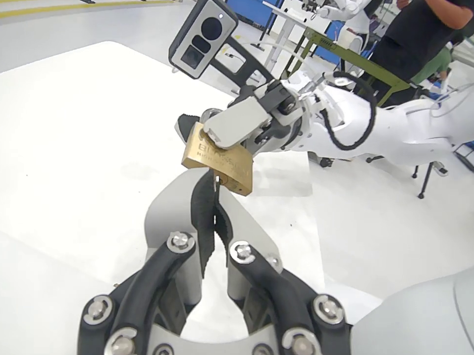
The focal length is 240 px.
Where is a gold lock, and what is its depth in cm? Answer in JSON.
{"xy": [232, 165], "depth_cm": 13.8}
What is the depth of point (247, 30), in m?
4.641
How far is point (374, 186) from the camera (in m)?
2.225
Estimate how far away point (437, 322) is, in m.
0.272
